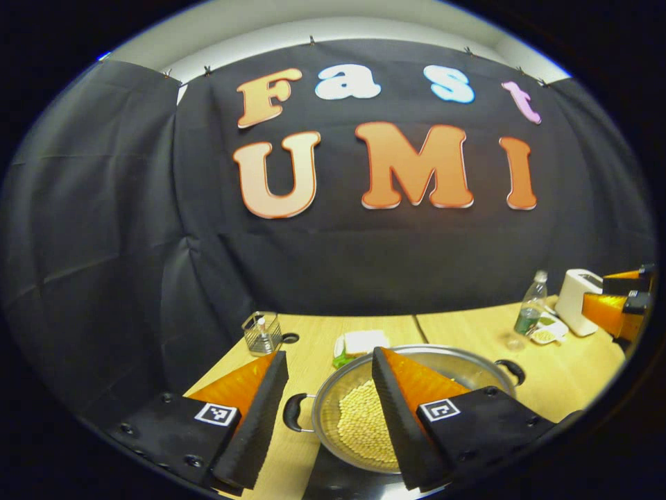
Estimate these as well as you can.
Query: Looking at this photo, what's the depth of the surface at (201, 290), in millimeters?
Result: 833 millimeters
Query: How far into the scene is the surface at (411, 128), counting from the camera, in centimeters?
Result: 57.3 centimeters
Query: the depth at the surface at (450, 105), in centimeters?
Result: 52.5 centimeters
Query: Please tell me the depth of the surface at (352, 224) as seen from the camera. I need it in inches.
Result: 26.6 inches
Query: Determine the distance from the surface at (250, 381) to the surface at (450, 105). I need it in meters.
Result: 0.902 meters
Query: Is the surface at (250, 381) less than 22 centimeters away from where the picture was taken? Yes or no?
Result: yes
